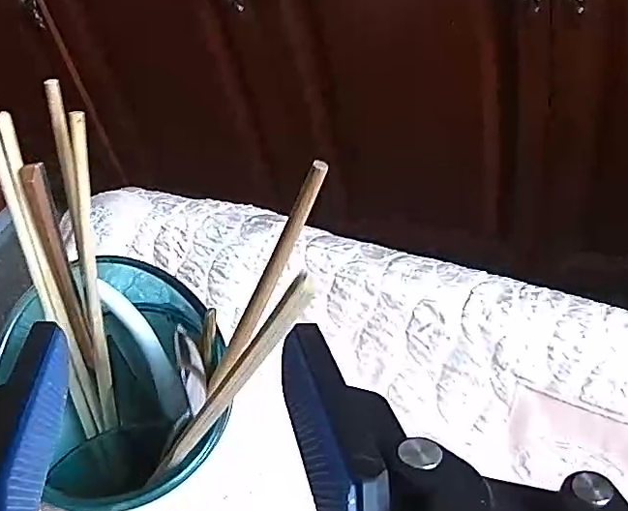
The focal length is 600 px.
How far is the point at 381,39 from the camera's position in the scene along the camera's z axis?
0.741 metres

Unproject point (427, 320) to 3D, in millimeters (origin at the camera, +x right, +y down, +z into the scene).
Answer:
(67, 38, 346)

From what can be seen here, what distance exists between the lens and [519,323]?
0.325m

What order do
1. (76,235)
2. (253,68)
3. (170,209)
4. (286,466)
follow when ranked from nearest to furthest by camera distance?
(76,235)
(286,466)
(170,209)
(253,68)

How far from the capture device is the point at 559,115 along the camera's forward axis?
2.367 ft

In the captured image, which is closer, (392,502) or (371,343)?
(392,502)

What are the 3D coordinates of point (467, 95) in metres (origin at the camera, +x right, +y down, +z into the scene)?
(0.211, -0.203, 0.757)

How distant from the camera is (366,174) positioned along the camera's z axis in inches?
36.77

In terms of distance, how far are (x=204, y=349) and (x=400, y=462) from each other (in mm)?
186

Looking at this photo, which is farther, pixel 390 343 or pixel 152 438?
pixel 390 343

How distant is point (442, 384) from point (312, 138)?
0.637m

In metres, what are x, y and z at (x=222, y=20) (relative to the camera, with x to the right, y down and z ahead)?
(-0.123, -0.334, 0.800)

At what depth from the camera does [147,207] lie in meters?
0.449

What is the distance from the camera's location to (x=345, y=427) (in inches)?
3.75

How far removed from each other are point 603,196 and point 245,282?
619 millimetres

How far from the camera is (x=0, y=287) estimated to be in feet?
4.142

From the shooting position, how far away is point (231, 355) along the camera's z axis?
22.7 cm

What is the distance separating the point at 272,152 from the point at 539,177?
430 mm

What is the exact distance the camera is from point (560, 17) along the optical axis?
0.623 meters

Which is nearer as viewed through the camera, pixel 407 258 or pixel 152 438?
pixel 152 438

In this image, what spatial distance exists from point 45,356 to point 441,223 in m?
0.886

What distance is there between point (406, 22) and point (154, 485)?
25.19 inches

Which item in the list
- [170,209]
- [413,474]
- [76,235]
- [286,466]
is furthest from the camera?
[170,209]
